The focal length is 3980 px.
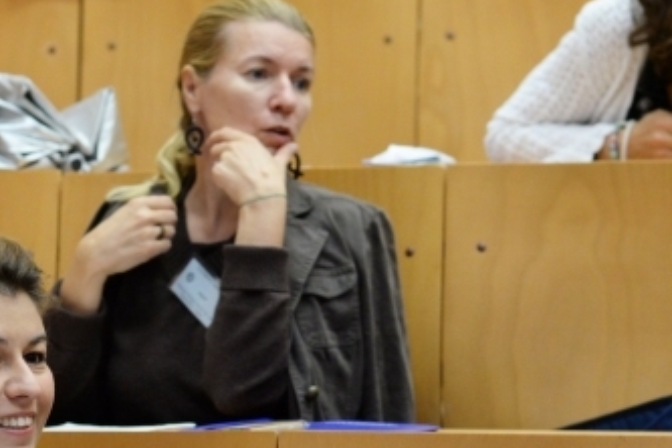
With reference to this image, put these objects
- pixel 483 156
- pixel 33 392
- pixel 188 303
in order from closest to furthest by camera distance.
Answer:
pixel 33 392 < pixel 188 303 < pixel 483 156

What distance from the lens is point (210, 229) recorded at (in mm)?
6209

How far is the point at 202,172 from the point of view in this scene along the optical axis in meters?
6.35

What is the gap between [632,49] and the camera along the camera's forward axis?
6.86m

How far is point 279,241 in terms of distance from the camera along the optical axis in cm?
590

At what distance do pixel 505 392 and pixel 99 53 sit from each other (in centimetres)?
188

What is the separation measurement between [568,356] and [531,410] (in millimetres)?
120

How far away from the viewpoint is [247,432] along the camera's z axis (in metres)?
5.18

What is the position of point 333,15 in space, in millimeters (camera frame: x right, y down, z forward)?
(-4, -414, 7913)

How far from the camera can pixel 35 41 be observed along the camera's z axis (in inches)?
322

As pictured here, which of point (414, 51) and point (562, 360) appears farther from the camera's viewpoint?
point (414, 51)

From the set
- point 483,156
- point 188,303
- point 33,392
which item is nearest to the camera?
point 33,392

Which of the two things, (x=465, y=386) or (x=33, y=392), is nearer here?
(x=33, y=392)

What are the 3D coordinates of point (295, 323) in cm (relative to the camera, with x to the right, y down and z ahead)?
(-6, 15, 592)

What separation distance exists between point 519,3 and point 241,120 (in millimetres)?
1610

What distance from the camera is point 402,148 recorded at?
7023mm

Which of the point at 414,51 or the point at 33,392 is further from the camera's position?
the point at 414,51

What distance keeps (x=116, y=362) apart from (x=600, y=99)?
1.24 m

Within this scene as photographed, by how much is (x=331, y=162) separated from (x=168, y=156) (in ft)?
5.01

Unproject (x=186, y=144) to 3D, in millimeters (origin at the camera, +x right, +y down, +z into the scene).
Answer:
(-241, -129, 6435)

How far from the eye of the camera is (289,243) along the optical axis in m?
5.98

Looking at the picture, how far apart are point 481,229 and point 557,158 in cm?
39

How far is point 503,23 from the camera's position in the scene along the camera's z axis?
25.8 ft
